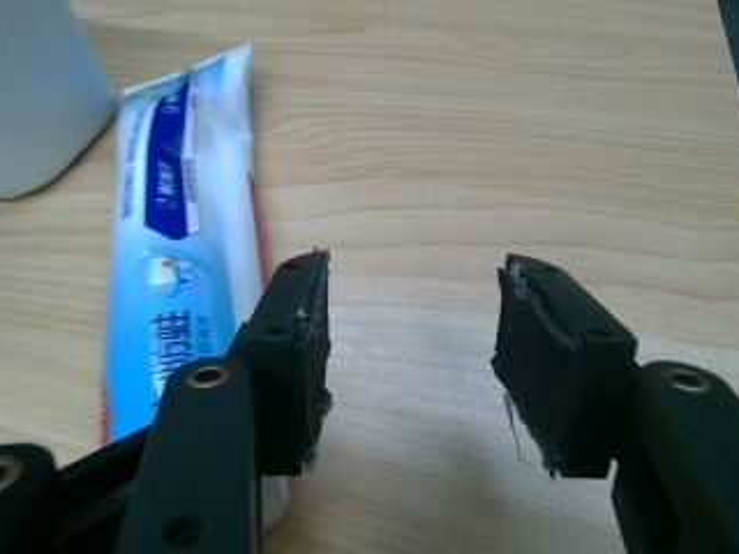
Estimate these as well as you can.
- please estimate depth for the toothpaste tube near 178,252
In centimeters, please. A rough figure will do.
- Maybe 13 centimeters.
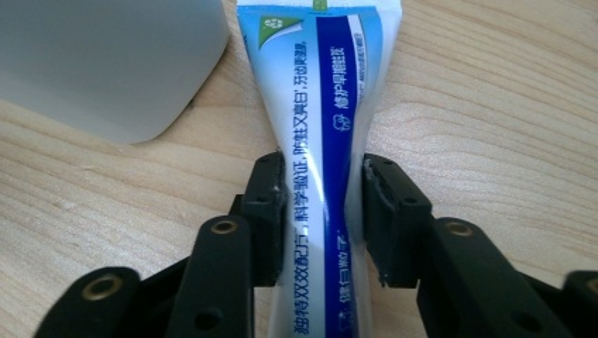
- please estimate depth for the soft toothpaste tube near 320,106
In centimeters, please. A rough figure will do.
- Maybe 9 centimeters.
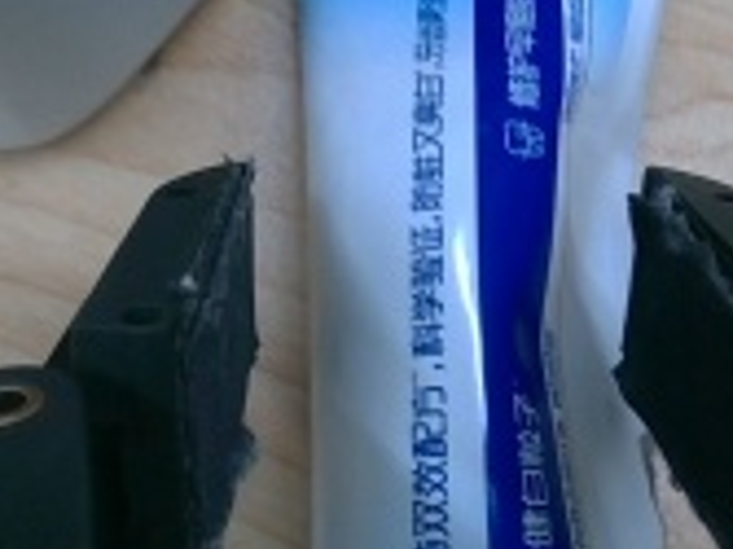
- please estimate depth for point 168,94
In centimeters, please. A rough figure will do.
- Maybe 13 centimeters.
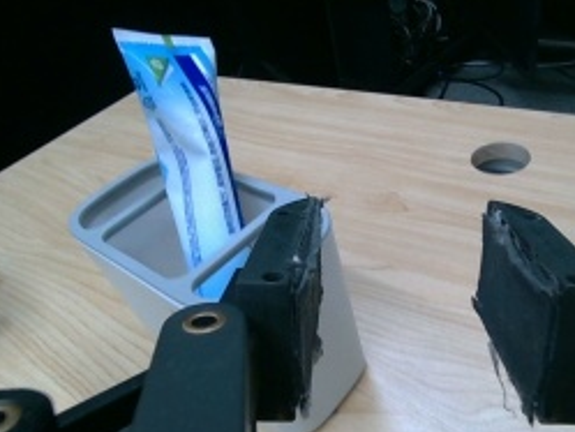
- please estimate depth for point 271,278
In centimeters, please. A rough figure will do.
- Maybe 8 centimeters.
